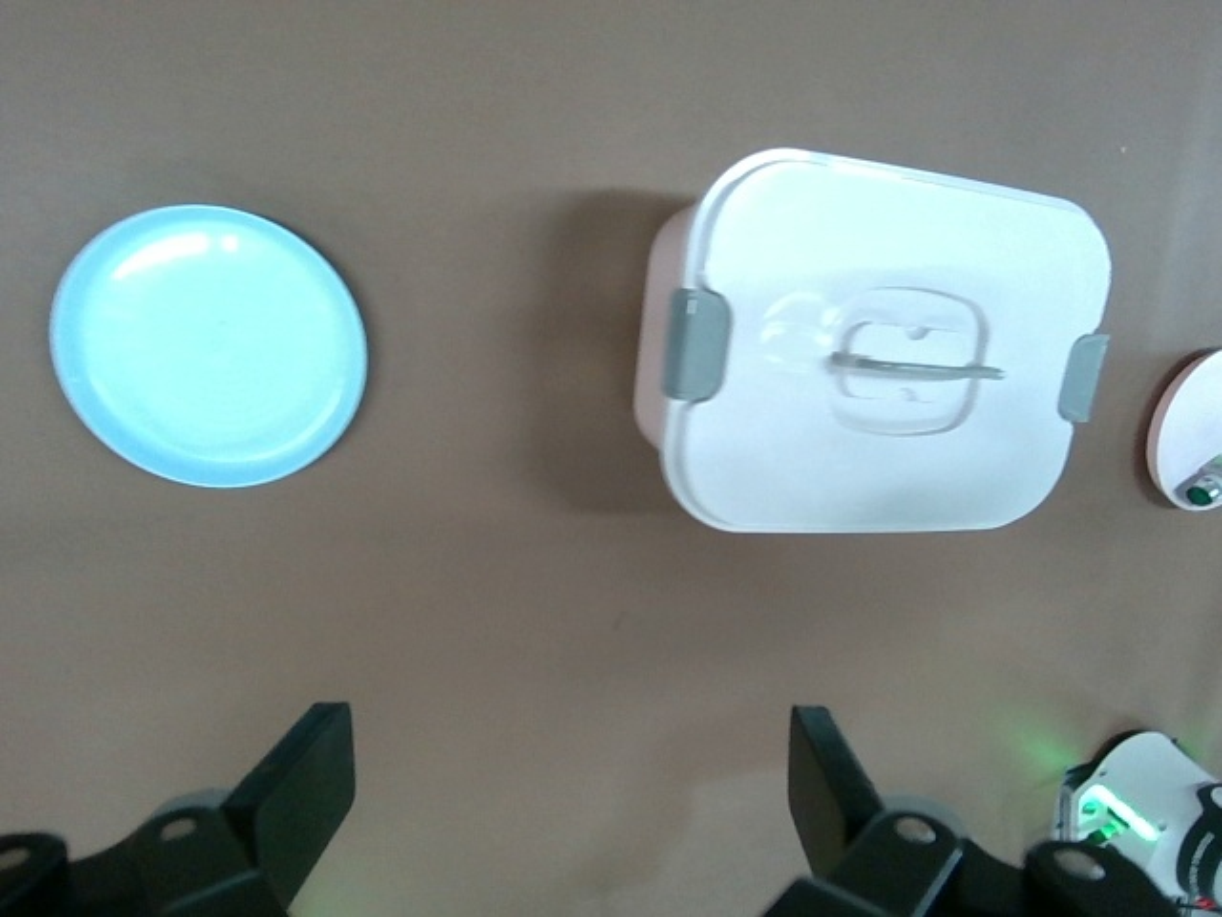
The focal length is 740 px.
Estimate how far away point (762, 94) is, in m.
0.568
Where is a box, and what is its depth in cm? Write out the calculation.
Position in the image: (877, 440)
Edge pixels: (855, 532), (889, 164)
Size in the image = √((889 − 855)² + (532 − 164)²) = 370 px
Real size ≈ 23.7 cm
Depth = focal length × real size / size in the image = 740 × 23.7 / 370 = 47.4 cm
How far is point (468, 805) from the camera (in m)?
0.655
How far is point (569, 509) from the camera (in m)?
0.609
